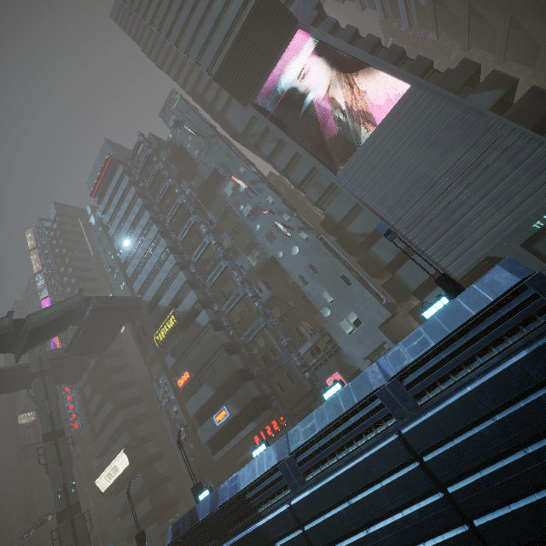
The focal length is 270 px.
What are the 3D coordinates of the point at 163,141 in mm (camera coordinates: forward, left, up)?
(45719, 18359, 22074)

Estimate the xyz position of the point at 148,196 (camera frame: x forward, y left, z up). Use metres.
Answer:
(39.16, 17.93, 10.95)

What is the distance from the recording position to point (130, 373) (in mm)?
46375

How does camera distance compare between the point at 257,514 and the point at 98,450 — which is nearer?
the point at 257,514

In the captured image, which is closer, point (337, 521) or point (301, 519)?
point (337, 521)

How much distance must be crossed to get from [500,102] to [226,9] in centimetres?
2827

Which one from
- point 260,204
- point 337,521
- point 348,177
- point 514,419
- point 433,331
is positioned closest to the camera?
point 514,419

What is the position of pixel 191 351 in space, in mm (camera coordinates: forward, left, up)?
(30625, 9140, -8853)

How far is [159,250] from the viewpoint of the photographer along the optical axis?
35.1m

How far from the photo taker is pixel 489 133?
57.9 ft

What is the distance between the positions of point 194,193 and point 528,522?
38.5m

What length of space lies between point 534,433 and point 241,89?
3453 cm

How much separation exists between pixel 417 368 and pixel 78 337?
41395 millimetres

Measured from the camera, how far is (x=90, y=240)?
61.0 metres

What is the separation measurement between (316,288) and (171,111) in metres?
36.2

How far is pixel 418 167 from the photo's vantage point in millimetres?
19875

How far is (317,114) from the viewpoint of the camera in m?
42.0

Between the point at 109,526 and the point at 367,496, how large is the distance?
68.4 m

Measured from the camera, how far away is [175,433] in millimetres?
32844

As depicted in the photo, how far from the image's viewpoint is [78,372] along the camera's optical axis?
148 ft

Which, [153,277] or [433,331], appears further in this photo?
[153,277]

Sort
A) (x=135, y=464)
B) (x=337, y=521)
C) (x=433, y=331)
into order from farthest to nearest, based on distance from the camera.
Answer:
(x=135, y=464) > (x=337, y=521) > (x=433, y=331)

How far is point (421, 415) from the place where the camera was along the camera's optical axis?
9305 mm
